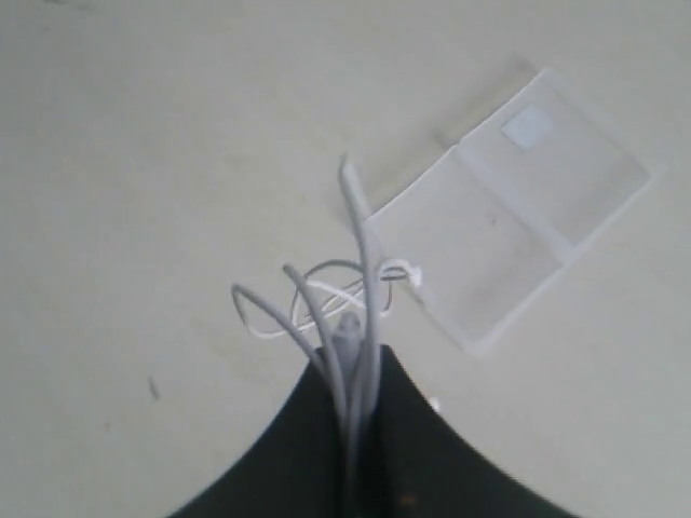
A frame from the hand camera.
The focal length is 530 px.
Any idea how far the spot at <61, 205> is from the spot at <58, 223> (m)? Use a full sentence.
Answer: distance from the spot at <61, 205> to the spot at <58, 223> is roughly 0.013 metres
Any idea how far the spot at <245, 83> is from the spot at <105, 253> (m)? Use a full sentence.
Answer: distance from the spot at <245, 83> to the spot at <105, 253> is roughly 0.158 metres
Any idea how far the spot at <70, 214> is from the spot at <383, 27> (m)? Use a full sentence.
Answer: distance from the spot at <70, 214> to the spot at <383, 27> is roughly 0.268 metres
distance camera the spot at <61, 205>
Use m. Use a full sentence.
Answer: As far as I can tell, the spot at <61, 205> is 0.371 metres from the camera.
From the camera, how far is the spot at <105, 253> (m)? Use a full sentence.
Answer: The estimated depth of the spot at <105, 253> from the camera is 0.361 metres.
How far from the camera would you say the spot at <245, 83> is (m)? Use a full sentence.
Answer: The depth of the spot at <245, 83> is 0.400 metres.
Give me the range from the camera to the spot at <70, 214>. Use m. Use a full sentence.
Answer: The camera's distance to the spot at <70, 214> comes out to 0.369 metres.
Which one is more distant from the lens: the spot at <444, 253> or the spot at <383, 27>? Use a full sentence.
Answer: For the spot at <444, 253> versus the spot at <383, 27>, the deeper object is the spot at <383, 27>.
